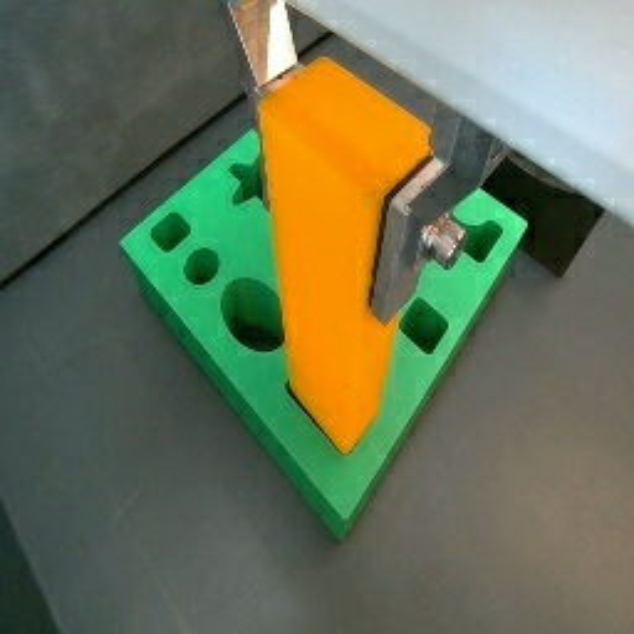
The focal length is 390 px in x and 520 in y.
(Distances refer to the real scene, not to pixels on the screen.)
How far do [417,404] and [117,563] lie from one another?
20.7 cm

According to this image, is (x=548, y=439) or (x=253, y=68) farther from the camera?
(x=548, y=439)

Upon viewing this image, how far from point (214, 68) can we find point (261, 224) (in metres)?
0.213

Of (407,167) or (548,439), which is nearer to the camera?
(407,167)

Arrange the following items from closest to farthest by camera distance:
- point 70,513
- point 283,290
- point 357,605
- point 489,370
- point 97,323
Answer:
point 283,290
point 357,605
point 70,513
point 489,370
point 97,323

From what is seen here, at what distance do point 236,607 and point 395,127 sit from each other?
0.225 metres

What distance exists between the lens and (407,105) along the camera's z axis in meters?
0.450

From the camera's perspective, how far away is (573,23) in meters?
0.055

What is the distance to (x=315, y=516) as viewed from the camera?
0.852ft

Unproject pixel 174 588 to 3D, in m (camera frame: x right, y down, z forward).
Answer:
(-0.085, 0.127, 0.242)

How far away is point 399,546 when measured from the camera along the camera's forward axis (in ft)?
0.824

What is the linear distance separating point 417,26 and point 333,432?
0.564ft

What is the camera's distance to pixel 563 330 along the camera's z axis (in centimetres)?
31.9

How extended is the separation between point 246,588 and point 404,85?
43.6 centimetres

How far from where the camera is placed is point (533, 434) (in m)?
0.282

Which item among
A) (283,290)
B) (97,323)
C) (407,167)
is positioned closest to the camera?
(407,167)

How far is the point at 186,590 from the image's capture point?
242 mm

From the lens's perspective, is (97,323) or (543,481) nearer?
(543,481)

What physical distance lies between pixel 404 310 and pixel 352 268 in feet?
0.517

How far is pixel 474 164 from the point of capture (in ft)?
0.314

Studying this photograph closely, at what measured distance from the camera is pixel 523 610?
0.770ft

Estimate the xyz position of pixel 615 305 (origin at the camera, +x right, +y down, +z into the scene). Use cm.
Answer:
(26.2, -0.9, 32.9)

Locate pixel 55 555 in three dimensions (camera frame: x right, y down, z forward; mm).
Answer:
(-166, 116, 250)
